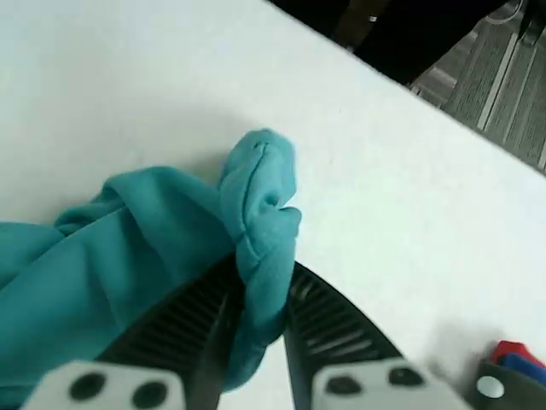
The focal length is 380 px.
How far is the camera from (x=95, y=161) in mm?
209

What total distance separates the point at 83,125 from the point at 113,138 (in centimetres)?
1.8

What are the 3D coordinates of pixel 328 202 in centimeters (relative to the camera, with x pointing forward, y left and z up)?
(23.1, -2.8, 0.2)

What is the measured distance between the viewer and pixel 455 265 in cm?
23.7

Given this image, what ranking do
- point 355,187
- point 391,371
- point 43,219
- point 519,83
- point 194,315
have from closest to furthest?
point 391,371 → point 194,315 → point 43,219 → point 355,187 → point 519,83

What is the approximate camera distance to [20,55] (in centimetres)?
21.7

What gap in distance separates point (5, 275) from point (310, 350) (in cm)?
13.0

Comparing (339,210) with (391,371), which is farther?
(339,210)

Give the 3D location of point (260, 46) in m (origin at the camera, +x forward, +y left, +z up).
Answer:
(0.254, 0.014, 0.105)

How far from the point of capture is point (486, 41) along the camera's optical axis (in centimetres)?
129.5

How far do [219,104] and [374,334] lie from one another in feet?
0.591

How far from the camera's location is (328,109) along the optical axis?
25.1cm

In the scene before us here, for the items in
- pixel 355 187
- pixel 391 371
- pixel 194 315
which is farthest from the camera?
pixel 355 187

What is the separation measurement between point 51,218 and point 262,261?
13.7 cm

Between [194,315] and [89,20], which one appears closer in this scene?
[194,315]

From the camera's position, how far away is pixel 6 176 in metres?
0.197

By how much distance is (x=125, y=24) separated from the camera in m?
0.237

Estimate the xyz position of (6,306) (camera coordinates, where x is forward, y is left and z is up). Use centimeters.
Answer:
(13.7, 9.9, -3.6)

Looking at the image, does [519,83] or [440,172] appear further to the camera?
[519,83]

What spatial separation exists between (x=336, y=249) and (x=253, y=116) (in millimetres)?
96

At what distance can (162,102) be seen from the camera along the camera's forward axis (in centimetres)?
22.7

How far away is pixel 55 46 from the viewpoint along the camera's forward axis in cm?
22.3

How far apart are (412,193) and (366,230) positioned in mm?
42
